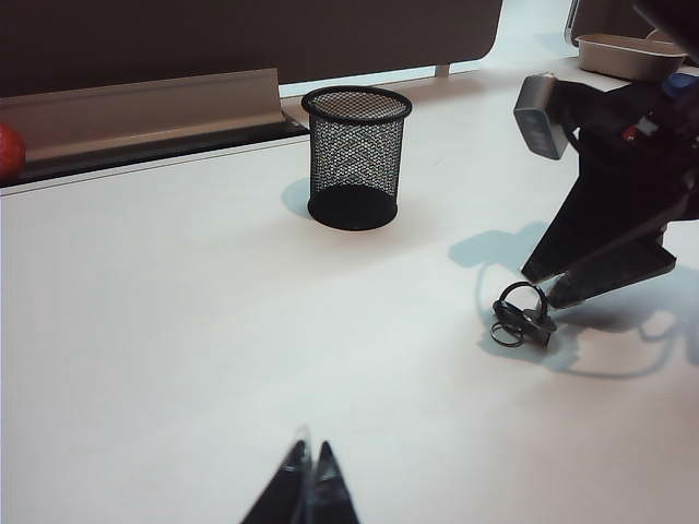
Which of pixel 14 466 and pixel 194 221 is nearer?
pixel 14 466

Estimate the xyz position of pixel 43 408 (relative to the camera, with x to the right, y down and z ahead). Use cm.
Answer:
(-17.0, 7.9, 26.9)

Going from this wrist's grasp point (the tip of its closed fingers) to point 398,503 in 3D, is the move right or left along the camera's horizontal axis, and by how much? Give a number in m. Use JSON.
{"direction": "right", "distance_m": 0.027}

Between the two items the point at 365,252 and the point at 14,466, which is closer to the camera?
the point at 14,466

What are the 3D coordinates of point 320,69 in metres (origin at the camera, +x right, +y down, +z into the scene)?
(-0.055, -0.279, 0.714)

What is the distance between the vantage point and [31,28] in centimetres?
51.6

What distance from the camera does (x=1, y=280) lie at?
35.7 centimetres

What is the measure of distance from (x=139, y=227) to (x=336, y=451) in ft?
0.90

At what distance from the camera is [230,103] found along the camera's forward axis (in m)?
0.63

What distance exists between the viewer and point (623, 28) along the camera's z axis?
3.252 ft

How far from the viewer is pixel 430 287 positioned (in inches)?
14.43

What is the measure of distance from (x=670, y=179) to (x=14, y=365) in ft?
1.21

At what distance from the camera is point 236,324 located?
0.33 metres

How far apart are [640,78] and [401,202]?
0.64 m

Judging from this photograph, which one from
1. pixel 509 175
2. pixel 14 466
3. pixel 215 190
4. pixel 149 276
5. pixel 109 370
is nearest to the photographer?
pixel 14 466

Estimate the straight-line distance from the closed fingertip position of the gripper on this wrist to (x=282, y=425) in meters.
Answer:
0.18

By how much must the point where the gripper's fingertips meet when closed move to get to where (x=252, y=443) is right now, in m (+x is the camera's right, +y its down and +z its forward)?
(-0.045, 0.055, 0.160)

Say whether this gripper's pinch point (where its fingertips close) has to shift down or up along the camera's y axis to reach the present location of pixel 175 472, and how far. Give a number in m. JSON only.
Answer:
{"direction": "down", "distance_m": 0.063}

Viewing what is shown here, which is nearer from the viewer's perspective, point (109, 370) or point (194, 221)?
point (109, 370)

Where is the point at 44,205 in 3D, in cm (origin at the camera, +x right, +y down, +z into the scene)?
(-28.1, -5.1, 44.4)

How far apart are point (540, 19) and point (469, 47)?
1.585 ft

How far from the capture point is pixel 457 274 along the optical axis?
15.04 inches

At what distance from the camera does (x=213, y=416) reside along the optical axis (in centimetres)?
26.8

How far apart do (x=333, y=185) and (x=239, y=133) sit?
0.790 ft

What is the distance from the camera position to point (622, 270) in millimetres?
309

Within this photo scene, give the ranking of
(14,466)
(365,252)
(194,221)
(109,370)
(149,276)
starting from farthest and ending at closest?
(194,221), (365,252), (149,276), (109,370), (14,466)

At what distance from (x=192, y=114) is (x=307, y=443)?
48.7 centimetres
